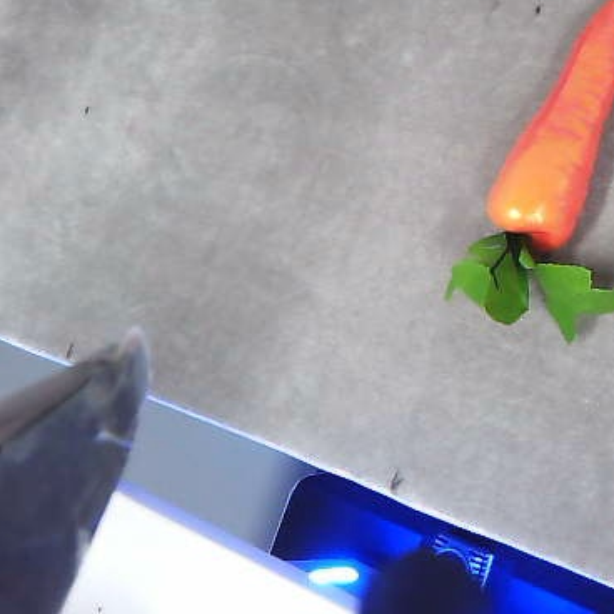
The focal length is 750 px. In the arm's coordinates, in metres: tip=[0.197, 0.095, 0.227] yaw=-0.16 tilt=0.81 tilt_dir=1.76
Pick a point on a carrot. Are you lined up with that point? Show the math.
Carrot: at (538, 196)
Spot straight below the gripper: (578, 449)
Error right in the picture ≈ -0.004 m
Error up in the picture ≈ 0.103 m
Picture right, in the arm's axes = (cos(yaw), sin(yaw)) = (cos(-0.16), sin(-0.16)) = (0.987, -0.159)
Picture up, in the arm's axes = (-sin(yaw), cos(yaw)) = (0.159, 0.987)
Move = error right × picture right + error up × picture up = -0.004 × (0.987, -0.159) + 0.103 × (0.159, 0.987) = (0.012, 0.102) m
Goal = tip + move = (0.197, 0.095) + (0.012, 0.102) = (0.209, 0.197) m
Distance to move = √(0.012² + 0.102²) = 0.103 m
Lined up (within 0.02 m)? 0.103 ≥ 0.02, so no
